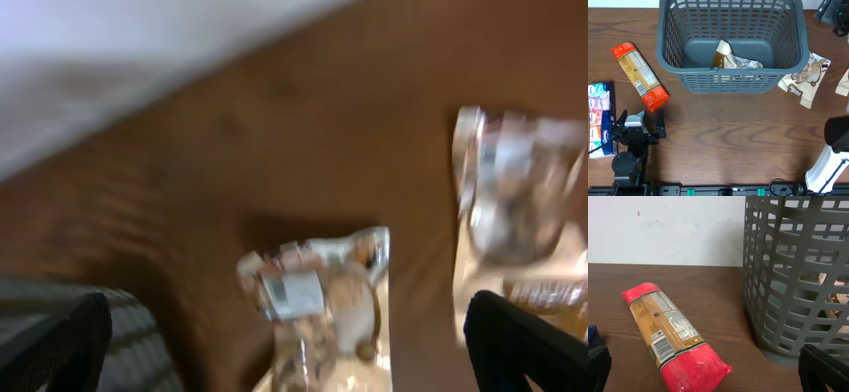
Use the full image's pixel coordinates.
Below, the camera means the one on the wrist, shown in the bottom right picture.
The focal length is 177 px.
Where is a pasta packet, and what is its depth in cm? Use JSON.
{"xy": [673, 338], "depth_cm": 28.5}
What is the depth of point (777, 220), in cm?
17.6
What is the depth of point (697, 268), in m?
0.606
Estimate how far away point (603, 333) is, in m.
0.334
